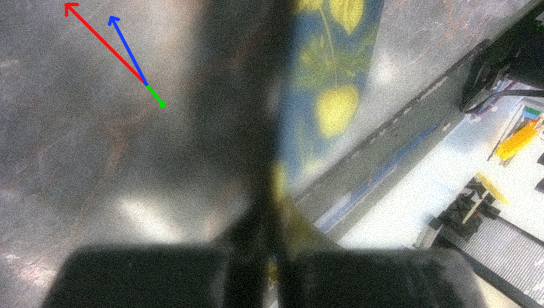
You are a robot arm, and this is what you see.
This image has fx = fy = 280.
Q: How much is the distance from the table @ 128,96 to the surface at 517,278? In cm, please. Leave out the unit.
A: 329.6
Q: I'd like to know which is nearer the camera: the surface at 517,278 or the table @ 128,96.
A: table @ 128,96
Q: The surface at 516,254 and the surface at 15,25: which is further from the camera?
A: surface at 516,254
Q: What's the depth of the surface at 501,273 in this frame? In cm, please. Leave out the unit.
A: 240.6
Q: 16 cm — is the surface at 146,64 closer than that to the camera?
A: yes
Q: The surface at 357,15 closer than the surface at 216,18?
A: no
